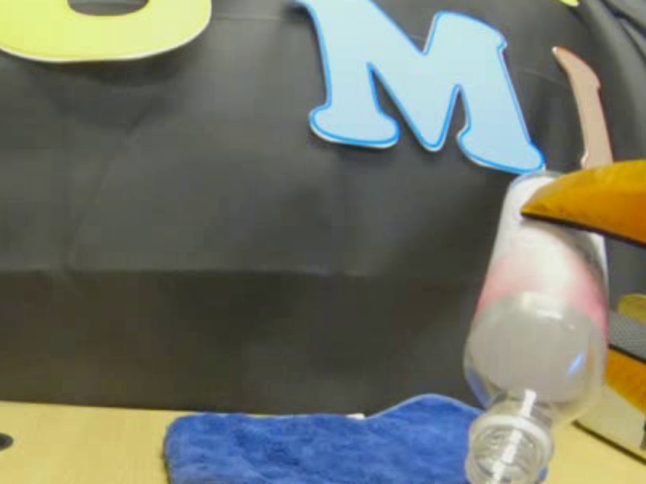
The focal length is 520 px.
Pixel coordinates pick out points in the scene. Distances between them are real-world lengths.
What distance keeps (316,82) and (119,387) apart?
544 mm

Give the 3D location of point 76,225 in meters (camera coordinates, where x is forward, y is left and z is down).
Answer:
(0.569, 0.290, -0.031)

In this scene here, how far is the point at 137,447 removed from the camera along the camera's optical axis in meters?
0.458

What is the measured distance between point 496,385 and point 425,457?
233 millimetres

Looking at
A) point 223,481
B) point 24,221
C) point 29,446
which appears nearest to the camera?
point 223,481

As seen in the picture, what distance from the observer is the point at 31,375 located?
1.761 feet

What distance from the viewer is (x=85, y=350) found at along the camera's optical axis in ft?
1.845

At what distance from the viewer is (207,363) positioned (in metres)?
0.614

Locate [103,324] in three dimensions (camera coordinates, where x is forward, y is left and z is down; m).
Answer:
(0.572, 0.265, 0.111)

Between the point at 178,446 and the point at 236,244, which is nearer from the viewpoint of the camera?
the point at 178,446

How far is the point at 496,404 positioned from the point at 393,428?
29.1 cm

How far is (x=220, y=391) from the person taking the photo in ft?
2.028

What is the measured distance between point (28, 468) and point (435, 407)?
45.8 cm

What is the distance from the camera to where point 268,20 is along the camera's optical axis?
2.305 feet

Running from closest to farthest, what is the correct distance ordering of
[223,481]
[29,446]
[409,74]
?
[223,481] < [29,446] < [409,74]

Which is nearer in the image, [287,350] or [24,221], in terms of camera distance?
[24,221]

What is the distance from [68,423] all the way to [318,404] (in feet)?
1.087

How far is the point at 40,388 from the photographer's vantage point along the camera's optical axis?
0.540 m

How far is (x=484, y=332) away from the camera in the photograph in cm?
26.7

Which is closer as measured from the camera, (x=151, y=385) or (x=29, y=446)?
(x=29, y=446)

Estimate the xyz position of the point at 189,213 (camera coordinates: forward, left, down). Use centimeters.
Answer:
(61.9, 16.0, -4.0)

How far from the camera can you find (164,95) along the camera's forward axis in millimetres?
629

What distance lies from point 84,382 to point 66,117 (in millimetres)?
389
